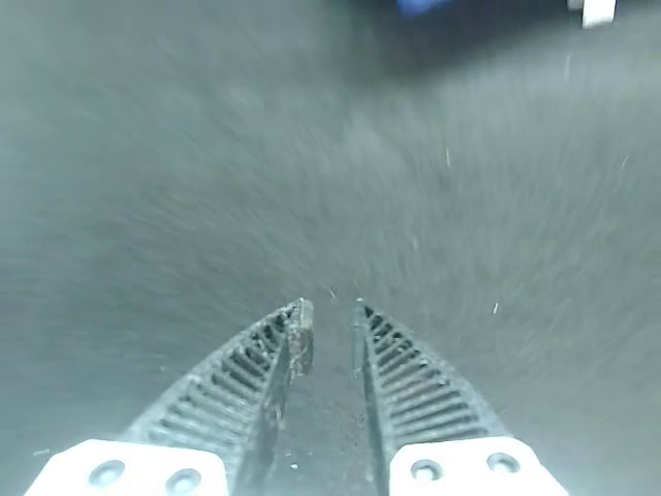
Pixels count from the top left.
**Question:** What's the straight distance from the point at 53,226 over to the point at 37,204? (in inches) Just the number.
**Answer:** 0.4

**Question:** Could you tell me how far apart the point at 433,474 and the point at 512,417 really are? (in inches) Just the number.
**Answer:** 4.9

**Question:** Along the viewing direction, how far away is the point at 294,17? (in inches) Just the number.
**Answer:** 7.9

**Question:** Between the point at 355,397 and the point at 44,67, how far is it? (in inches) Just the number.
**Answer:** 7.1

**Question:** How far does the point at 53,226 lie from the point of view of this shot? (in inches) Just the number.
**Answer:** 7.1

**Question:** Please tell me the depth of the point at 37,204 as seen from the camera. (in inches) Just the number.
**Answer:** 7.1

